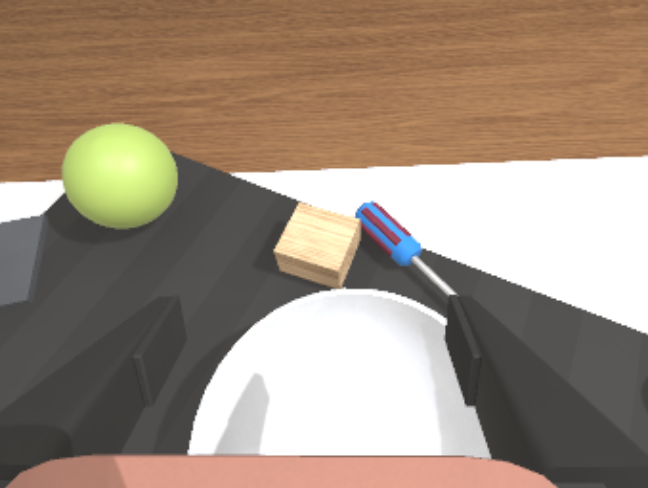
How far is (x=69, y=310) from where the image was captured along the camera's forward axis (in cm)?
27.8

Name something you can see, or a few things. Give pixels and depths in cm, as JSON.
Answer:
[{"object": "screwdriver", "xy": [394, 240], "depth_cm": 26.5}, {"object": "ball", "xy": [119, 175], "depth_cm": 25.6}, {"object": "block", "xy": [318, 245], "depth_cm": 26.0}]

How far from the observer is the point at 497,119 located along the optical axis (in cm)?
125.7

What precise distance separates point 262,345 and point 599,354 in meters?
0.181

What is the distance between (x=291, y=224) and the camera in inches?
10.60

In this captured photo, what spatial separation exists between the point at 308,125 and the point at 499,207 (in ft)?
3.507

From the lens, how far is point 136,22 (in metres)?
1.653

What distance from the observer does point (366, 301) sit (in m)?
0.225

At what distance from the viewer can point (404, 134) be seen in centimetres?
125.1

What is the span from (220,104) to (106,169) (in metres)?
1.204

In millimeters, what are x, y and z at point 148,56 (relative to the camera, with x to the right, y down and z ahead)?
(-611, -656, 1532)

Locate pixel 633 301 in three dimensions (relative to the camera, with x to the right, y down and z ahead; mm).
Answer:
(180, 33, 254)

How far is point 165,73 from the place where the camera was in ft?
4.837

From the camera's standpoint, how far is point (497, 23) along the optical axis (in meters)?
1.500
